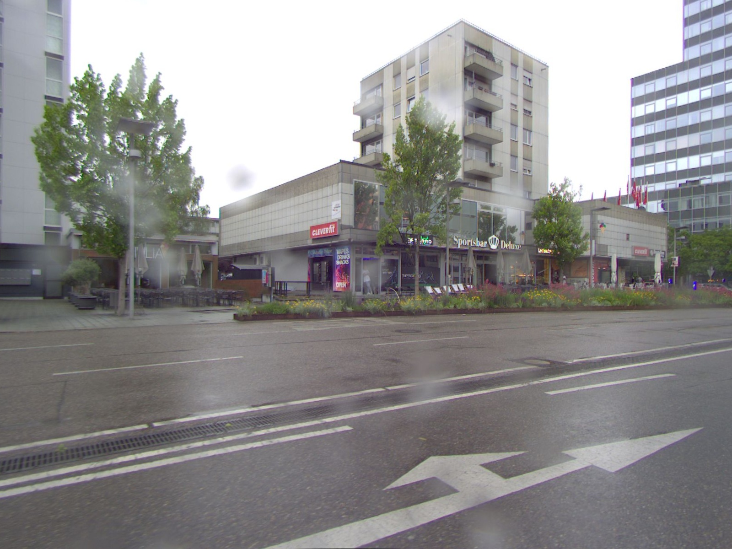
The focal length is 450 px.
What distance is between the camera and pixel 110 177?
640 inches

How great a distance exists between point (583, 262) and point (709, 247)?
38.5 meters

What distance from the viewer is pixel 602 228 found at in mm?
40060

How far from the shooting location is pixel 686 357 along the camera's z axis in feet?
28.1

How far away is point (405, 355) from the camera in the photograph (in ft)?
27.0

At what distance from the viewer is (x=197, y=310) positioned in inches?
649

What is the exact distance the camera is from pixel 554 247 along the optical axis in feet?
113

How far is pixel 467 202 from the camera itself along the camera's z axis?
1340 inches

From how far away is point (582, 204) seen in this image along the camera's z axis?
3944cm

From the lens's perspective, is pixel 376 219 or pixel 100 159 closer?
pixel 100 159

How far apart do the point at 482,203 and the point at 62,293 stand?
32.1m

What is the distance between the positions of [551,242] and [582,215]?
707 cm

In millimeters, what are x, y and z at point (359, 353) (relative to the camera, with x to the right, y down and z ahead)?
(-124, 1427, 8469)

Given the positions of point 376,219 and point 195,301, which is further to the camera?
point 376,219

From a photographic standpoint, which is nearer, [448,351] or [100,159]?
[448,351]

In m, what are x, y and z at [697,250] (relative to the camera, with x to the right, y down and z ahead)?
(47.58, -3.24, 66.39)

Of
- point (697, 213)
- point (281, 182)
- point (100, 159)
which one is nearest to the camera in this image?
point (100, 159)

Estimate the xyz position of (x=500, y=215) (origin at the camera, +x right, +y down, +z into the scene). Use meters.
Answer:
(11.74, -4.97, 39.92)

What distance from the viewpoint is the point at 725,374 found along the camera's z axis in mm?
7078

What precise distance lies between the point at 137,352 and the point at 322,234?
20.7m

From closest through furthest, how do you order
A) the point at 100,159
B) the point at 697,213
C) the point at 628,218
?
the point at 100,159 → the point at 628,218 → the point at 697,213

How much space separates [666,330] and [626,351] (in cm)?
467

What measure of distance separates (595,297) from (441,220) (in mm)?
9141
